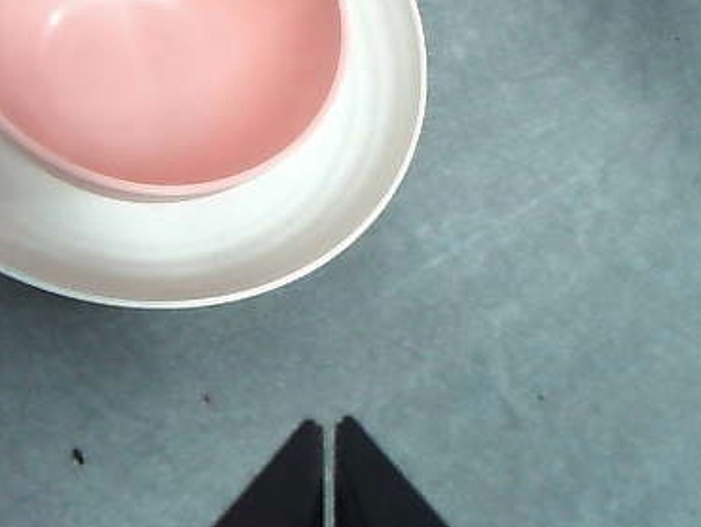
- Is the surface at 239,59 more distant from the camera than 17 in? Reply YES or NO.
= NO
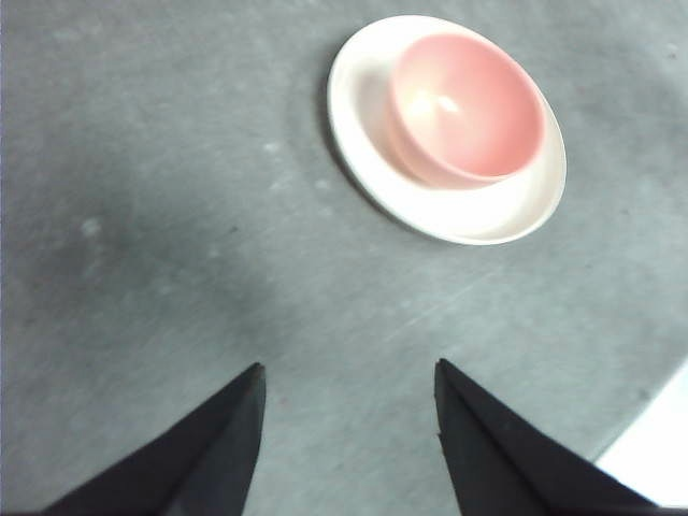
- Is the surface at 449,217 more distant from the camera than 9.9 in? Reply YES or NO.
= YES
